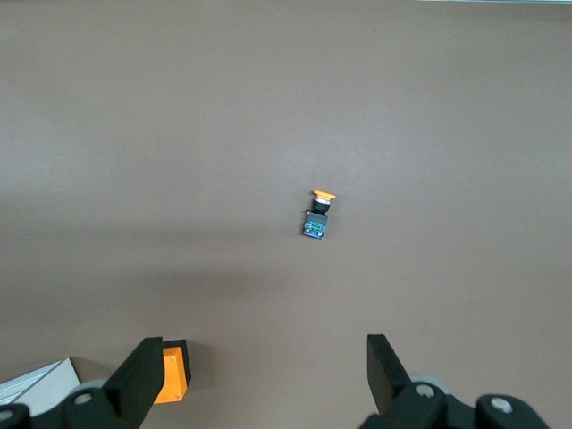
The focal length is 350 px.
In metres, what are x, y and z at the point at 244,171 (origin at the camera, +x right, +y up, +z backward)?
(-0.075, 0.077, -0.594)

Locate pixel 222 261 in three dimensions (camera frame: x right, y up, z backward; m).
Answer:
(-0.114, -0.080, -0.606)

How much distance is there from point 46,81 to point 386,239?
0.64 m

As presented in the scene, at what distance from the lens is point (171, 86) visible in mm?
580

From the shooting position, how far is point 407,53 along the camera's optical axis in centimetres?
58.0

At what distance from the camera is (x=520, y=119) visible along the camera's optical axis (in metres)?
0.59

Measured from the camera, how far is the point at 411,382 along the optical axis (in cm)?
11.4

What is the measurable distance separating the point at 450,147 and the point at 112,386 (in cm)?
61.4

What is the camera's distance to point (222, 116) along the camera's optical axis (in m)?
0.58

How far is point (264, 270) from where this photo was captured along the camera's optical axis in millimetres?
608

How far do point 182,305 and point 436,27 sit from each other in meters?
0.65

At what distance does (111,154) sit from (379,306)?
0.54 metres

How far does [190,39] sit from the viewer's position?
574 millimetres

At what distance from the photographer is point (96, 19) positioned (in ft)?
1.87

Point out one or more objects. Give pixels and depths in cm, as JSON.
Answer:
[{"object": "orange cube", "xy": [171, 373], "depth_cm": 55.1}]
